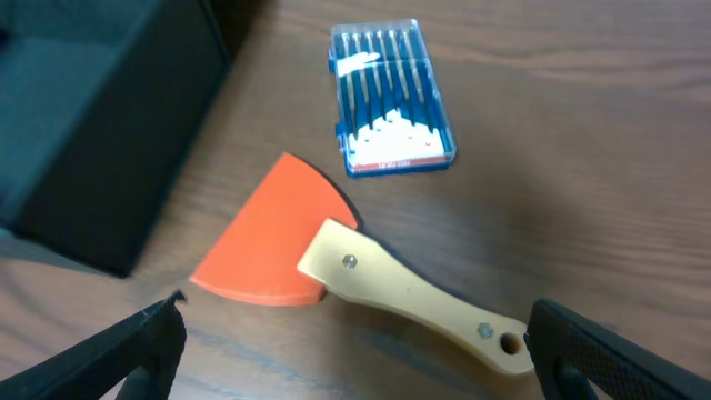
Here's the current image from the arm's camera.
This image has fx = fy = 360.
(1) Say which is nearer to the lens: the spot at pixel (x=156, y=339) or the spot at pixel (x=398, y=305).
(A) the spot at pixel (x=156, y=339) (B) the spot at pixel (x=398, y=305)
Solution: A
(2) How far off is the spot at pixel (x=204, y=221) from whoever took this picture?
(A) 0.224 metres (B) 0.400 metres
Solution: A
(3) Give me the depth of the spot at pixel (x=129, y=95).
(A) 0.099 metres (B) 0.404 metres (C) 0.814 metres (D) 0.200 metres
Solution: D
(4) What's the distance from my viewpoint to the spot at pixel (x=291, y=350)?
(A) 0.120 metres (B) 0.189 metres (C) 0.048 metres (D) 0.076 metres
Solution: B
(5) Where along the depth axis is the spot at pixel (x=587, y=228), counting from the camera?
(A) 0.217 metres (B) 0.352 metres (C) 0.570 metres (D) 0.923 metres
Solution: A
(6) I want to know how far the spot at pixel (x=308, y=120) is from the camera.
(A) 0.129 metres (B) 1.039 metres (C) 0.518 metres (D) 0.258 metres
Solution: D
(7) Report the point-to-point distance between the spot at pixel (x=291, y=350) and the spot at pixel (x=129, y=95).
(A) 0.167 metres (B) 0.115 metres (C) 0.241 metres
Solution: A
